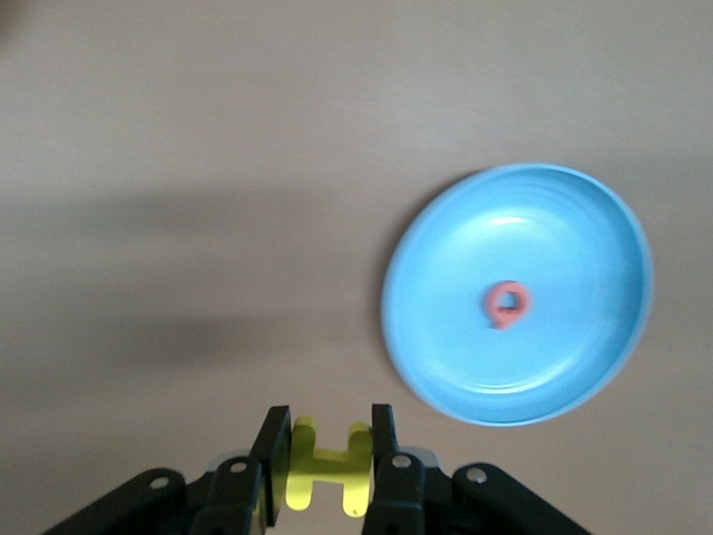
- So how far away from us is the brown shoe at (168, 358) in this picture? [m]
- not in view
